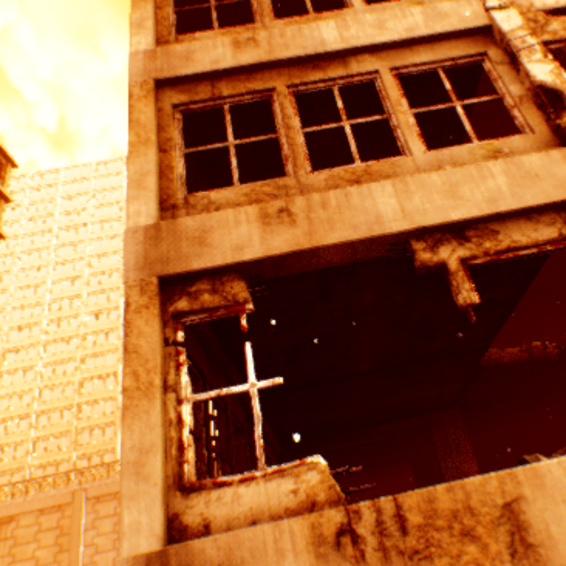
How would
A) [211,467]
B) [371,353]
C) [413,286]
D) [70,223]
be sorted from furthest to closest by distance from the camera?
[70,223], [371,353], [413,286], [211,467]

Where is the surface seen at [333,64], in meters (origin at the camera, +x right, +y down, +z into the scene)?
(0.69, -2.96, 6.43)

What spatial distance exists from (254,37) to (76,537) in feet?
165

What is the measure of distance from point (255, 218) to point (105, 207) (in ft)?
252

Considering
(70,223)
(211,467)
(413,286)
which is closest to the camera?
(211,467)

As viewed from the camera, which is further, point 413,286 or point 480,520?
point 413,286

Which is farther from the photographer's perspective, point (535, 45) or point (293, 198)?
point (535, 45)

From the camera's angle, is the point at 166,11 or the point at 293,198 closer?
the point at 293,198

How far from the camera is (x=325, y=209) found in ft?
16.9

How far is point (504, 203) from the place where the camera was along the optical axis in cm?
494

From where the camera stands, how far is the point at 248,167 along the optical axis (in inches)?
335

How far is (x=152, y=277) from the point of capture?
501 centimetres

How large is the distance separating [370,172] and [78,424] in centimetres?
6327

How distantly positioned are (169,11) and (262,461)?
6.68 meters

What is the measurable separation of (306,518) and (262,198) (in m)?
3.19

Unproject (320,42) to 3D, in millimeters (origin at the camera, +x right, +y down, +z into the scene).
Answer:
(531, -3278, 6483)

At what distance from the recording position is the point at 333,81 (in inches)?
250

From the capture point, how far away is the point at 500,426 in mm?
17591

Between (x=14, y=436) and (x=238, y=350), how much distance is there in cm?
6376

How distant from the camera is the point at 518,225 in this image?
495 cm

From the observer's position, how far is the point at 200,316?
497cm

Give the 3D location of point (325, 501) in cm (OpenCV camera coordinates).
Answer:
(35, 170, 400)

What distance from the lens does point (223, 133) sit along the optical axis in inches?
305
